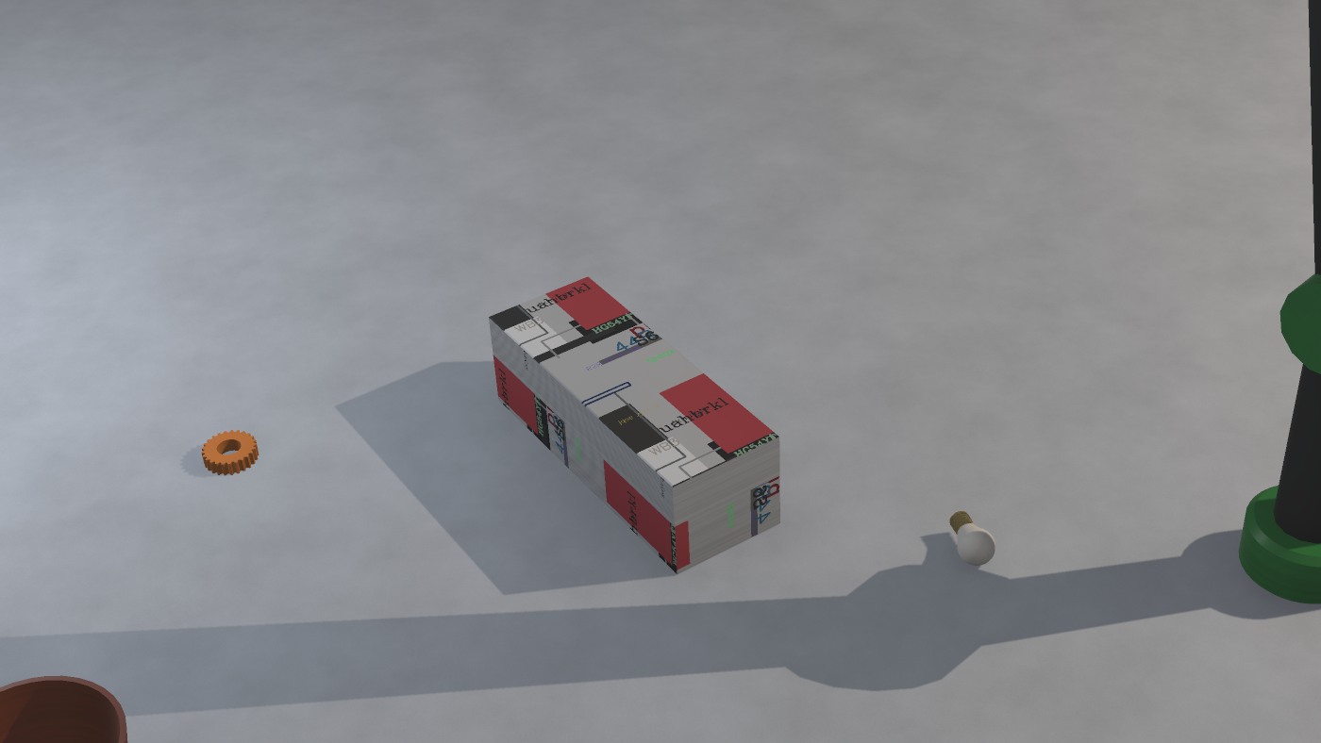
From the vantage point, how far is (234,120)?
5.027 feet

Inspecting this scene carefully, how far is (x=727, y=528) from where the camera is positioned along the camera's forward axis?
1.09 m

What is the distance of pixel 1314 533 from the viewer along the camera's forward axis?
3.369 ft

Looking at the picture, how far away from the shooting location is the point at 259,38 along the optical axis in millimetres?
1647

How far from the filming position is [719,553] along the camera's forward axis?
1095 mm

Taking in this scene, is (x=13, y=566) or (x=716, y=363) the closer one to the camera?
(x=13, y=566)

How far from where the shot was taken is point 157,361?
127.2 centimetres

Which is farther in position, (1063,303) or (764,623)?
(1063,303)

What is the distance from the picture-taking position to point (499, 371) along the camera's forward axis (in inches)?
47.25

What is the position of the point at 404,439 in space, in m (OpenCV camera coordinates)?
(-0.161, 0.043, 1.193)

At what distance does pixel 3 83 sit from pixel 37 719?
82.2 centimetres

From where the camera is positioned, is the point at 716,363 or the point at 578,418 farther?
the point at 716,363

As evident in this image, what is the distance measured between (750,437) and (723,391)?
1.81 inches

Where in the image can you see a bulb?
(972, 540)

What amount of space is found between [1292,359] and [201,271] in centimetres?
74.9

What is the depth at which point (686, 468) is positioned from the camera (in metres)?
1.05

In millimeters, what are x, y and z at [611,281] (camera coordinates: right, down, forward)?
(-34, -63, 1324)

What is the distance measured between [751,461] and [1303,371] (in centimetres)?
29.9
